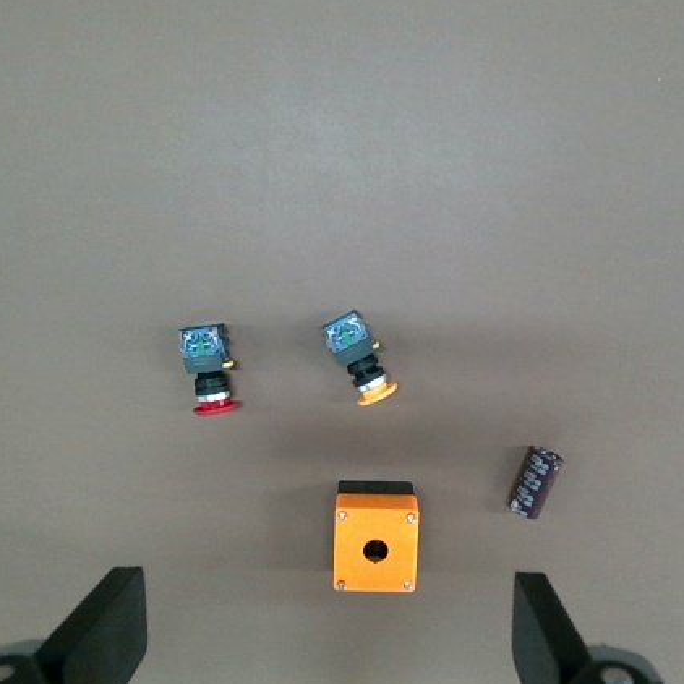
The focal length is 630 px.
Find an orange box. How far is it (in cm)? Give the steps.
Position in the image: (378, 511)
Edges: (376, 482), (376, 590)
Span in pixels = 590 - 482 = 108 px
Actual span ~ 9.6 cm
Depth = focal length * actual span / span in pixels = 630 * 9.6 / 108 = 56.0 cm
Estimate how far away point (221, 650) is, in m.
0.633
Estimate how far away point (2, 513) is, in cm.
59.4
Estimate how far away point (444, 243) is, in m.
0.551
